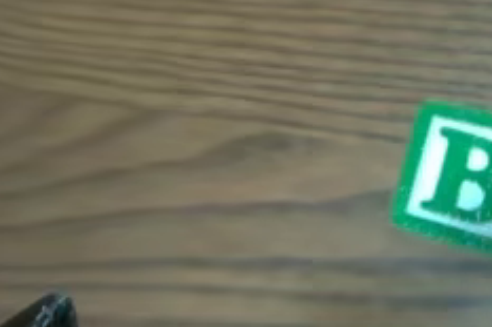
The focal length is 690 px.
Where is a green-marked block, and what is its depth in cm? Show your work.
Location: (474, 169)
Opposite edges: (457, 243), (490, 112)
Span in pixels = √((490 - 457)² + (243 - 112)²) = 135 px
Real span ≈ 2.9 cm
Distance = focal length × real span / span in pixels = 690 × 2.9 / 135 = 14.8 cm
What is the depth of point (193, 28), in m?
0.225
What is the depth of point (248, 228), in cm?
19.6
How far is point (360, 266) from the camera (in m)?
0.181
